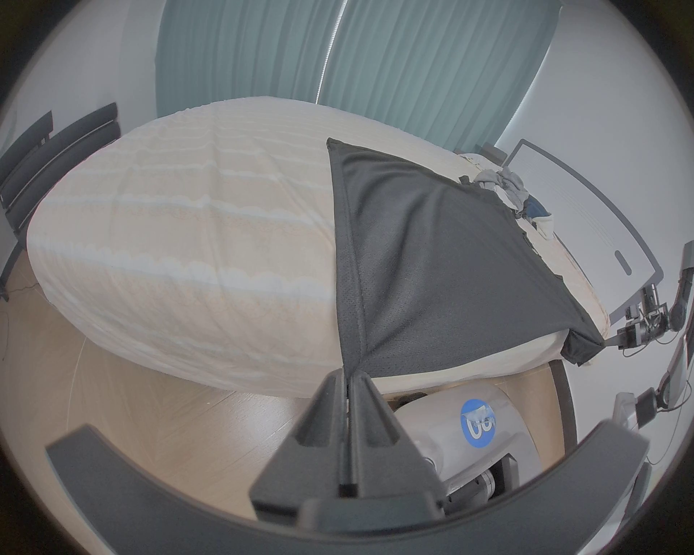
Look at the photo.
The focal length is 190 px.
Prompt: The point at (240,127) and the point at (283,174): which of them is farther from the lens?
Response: The point at (240,127).

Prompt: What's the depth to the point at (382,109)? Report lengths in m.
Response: About 1.206 m.

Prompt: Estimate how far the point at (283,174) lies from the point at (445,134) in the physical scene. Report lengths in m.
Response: About 1.881 m.

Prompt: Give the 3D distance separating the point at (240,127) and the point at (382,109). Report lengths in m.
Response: About 1.477 m.

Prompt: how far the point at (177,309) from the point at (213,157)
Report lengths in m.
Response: About 0.224 m.

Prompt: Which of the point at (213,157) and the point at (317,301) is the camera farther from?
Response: The point at (213,157).

